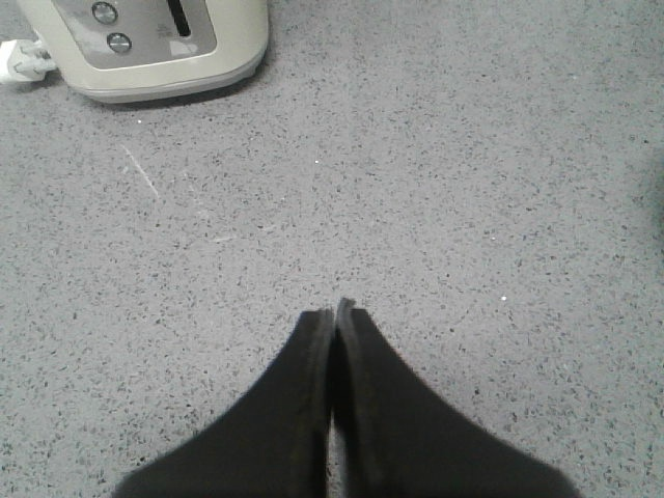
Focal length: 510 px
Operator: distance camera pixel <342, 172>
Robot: Pixel <342, 172> sits about 333 millimetres away.
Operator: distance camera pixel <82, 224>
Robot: Pixel <82, 224> sits about 323 millimetres away.
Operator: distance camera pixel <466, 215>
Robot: Pixel <466, 215> sits about 309 millimetres away.
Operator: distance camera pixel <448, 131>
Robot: Pixel <448, 131> sits about 346 millimetres away.
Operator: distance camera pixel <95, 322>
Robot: Pixel <95, 322> sits about 286 millimetres away.
